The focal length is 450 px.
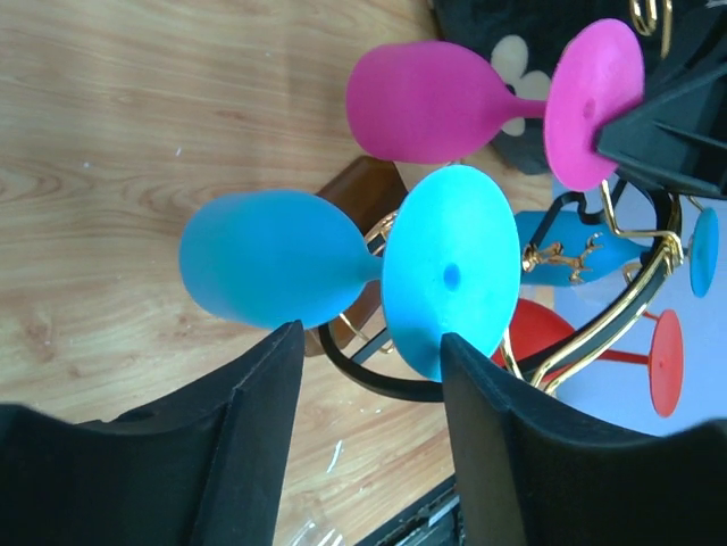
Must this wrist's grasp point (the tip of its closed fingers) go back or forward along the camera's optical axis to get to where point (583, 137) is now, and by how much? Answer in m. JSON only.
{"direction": "forward", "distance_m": 0.057}

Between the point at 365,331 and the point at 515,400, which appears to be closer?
the point at 515,400

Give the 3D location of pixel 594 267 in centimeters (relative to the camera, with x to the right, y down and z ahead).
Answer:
(14.6, -0.6, 28.7)

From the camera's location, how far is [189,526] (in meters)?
0.064

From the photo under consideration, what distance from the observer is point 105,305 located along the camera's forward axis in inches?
12.02

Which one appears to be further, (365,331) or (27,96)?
(365,331)

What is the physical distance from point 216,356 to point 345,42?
0.332 m

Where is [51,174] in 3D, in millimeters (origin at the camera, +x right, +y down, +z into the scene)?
(-205, -66, 281)

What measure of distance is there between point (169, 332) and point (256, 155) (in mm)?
164

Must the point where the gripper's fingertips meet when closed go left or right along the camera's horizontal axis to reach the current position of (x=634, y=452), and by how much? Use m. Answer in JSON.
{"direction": "right", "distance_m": 0.026}

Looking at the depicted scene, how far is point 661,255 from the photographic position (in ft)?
0.805

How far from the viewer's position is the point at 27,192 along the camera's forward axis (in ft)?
0.896

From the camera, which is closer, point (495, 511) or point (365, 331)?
point (495, 511)

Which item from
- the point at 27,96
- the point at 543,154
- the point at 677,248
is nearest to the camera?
the point at 677,248

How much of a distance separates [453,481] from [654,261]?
473 millimetres

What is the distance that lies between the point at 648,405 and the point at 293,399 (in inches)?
34.33

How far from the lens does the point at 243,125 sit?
1.227 feet

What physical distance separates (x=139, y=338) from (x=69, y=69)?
185 mm

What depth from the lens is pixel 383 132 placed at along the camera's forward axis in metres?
0.291

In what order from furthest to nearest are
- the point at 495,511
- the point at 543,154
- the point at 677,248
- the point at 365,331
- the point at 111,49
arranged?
the point at 543,154 → the point at 365,331 → the point at 111,49 → the point at 677,248 → the point at 495,511

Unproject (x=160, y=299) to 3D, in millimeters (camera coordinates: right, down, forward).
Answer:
(-158, 17, 332)

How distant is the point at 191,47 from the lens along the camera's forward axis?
340mm

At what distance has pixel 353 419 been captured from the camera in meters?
0.477

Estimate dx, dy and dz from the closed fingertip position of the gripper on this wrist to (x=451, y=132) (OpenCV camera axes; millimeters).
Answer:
(50, -105, 117)

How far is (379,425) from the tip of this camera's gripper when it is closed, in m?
0.389

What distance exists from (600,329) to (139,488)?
0.750 feet

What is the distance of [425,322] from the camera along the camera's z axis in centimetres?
14.6
